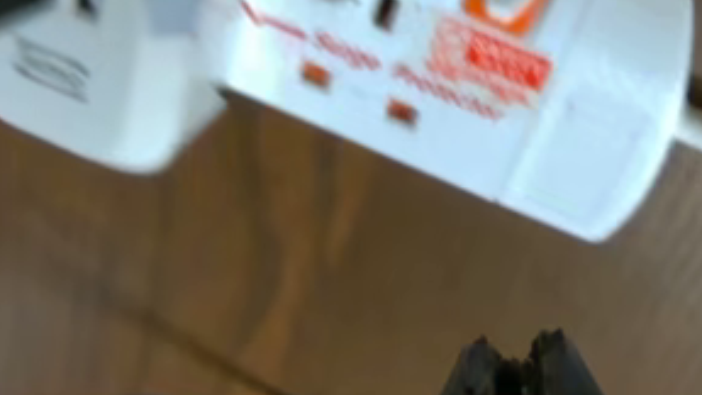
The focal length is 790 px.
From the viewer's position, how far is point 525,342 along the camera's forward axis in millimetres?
238

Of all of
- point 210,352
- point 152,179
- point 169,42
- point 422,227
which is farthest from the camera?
point 210,352

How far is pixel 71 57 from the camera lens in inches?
6.38

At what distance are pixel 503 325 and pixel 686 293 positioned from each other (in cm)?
5.5

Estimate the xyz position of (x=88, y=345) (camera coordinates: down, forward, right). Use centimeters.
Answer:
(5.0, 30.0, -8.9)

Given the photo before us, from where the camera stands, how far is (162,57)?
6.30 inches

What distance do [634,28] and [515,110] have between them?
32 millimetres

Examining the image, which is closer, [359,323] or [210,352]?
[359,323]

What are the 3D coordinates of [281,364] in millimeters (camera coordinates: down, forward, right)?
(54, 275, -21)

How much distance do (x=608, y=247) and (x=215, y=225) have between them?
0.118 m

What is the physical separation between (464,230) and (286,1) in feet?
0.280

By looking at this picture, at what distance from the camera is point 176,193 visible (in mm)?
251

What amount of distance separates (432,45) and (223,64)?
0.155 ft

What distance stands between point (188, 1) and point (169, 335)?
15.5 centimetres

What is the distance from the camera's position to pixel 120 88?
0.538 feet

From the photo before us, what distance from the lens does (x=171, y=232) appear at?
26.0 cm

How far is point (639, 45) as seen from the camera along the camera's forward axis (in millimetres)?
157

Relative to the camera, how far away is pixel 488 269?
0.751 feet

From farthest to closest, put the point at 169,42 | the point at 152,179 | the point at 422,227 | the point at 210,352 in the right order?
the point at 210,352 > the point at 152,179 > the point at 422,227 > the point at 169,42

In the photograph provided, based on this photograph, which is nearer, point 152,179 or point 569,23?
point 569,23

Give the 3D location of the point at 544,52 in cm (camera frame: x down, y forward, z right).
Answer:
(-3.1, 16.3, 4.1)

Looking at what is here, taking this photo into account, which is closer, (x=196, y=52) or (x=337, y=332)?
(x=196, y=52)

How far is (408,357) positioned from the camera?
25.6 centimetres
